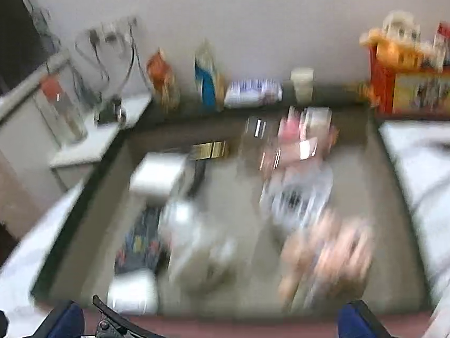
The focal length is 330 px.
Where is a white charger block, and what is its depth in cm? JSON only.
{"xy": [163, 174], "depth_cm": 30.8}
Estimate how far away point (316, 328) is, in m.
0.17
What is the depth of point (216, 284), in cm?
25.9
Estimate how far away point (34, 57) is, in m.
1.01
